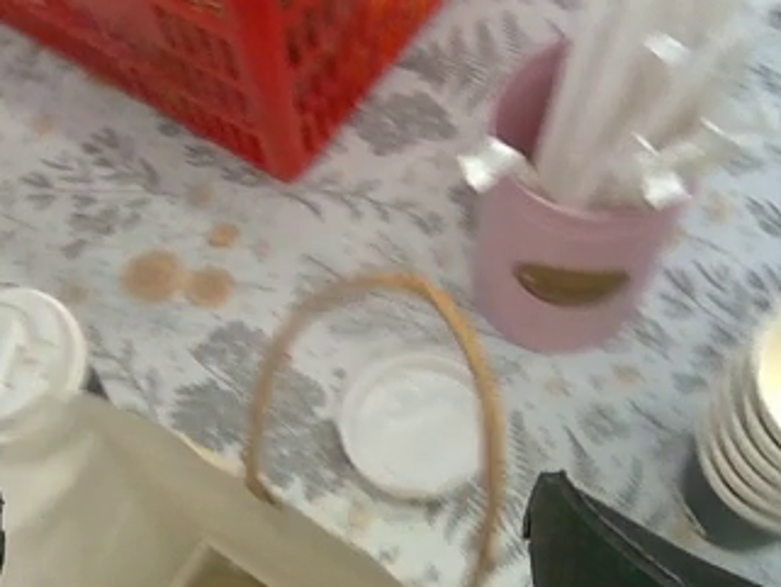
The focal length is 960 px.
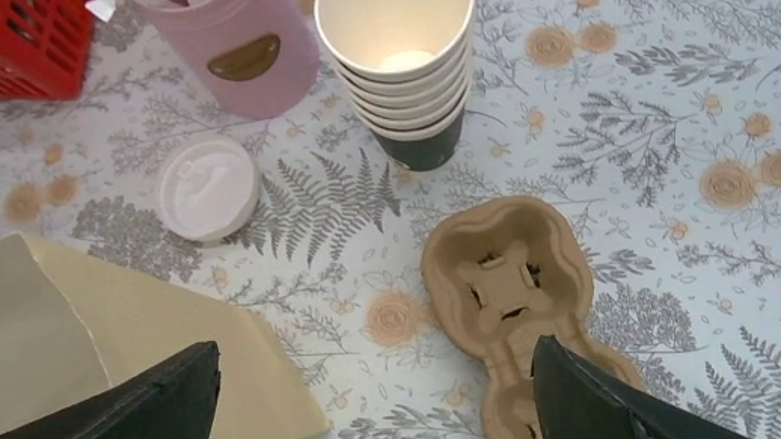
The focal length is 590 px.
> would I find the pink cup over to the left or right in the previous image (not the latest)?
right
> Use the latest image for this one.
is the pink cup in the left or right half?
left
